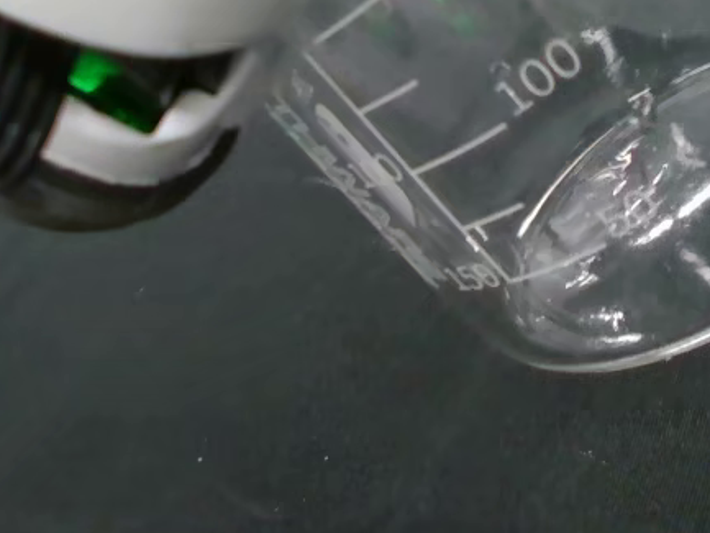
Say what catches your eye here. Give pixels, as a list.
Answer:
- held beaker (620, 163)

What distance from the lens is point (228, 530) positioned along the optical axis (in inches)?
9.41

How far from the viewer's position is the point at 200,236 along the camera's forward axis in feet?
1.15

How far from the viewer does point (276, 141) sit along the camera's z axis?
376 millimetres

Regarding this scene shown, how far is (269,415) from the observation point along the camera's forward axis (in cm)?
26.2

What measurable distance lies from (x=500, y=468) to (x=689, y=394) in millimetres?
40

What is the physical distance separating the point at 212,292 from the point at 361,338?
7.3cm

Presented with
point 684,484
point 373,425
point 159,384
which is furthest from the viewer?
point 159,384

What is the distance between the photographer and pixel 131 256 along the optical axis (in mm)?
367

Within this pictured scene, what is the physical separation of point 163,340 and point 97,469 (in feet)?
0.16

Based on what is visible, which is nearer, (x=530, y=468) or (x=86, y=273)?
(x=530, y=468)

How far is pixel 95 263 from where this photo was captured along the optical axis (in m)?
0.38

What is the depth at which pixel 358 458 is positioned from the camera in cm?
23.5

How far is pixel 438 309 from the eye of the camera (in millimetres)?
260

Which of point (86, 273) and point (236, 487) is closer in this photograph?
point (236, 487)

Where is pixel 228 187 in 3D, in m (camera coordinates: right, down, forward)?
(-0.047, -0.029, 0.368)

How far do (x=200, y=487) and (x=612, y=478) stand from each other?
0.350ft

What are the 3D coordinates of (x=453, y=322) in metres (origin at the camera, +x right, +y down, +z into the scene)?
(0.025, 0.014, 0.254)
